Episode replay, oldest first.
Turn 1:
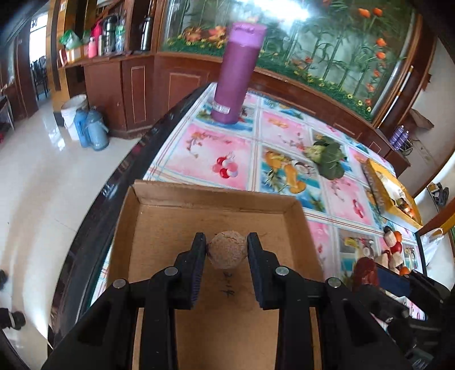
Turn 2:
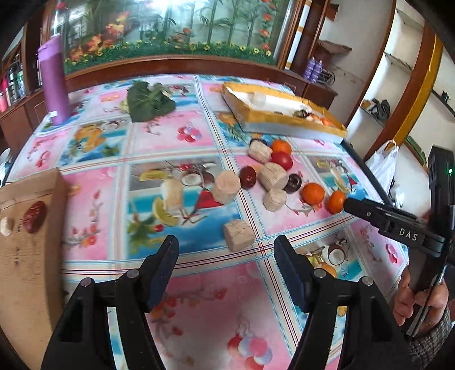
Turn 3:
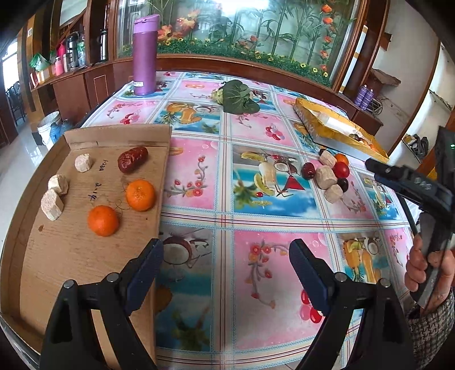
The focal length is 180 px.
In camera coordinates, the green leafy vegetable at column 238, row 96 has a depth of 338mm.
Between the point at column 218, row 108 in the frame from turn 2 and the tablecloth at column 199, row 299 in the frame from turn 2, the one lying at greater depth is the point at column 218, row 108 in the frame from turn 2.
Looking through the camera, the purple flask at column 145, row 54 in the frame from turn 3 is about 280mm away.
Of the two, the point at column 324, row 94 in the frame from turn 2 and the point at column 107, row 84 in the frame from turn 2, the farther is the point at column 324, row 94 in the frame from turn 2.
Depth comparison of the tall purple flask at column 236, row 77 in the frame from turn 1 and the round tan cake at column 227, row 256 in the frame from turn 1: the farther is the tall purple flask.
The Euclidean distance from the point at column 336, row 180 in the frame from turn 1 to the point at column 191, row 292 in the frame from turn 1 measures 365mm.
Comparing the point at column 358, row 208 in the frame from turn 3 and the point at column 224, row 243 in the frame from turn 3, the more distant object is the point at column 358, row 208 in the frame from turn 3.
